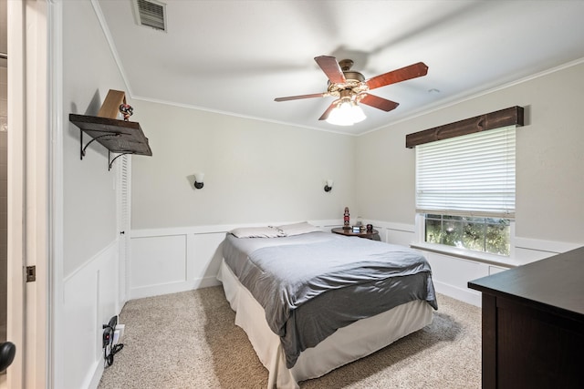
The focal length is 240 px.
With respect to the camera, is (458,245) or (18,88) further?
(458,245)

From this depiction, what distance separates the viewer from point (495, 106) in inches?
106

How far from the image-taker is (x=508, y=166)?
8.61 feet

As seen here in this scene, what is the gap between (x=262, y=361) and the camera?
69.3 inches

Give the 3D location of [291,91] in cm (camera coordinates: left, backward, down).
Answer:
(1, -282, -123)

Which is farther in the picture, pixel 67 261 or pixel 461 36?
pixel 461 36

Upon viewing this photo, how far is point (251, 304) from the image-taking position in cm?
204

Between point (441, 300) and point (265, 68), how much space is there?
3398 mm

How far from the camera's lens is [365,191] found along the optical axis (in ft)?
14.7

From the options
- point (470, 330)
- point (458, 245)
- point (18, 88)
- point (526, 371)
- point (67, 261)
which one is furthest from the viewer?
point (458, 245)

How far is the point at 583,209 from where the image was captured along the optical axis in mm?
2135

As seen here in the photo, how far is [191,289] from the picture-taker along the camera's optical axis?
3248 mm

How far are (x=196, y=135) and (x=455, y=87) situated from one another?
10.9 ft

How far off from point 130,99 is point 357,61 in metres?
2.71

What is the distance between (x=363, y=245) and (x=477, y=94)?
2298 millimetres

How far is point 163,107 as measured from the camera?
3152 millimetres

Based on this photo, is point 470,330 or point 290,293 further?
point 470,330

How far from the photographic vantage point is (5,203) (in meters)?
1.67

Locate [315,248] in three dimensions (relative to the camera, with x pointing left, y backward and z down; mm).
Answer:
(-252, -2551, 583)

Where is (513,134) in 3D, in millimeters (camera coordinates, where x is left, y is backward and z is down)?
(-2438, -2594, -663)

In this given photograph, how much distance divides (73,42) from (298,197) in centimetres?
328

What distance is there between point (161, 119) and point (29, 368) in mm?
2845

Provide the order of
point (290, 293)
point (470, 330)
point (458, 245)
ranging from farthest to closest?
point (458, 245) > point (470, 330) > point (290, 293)
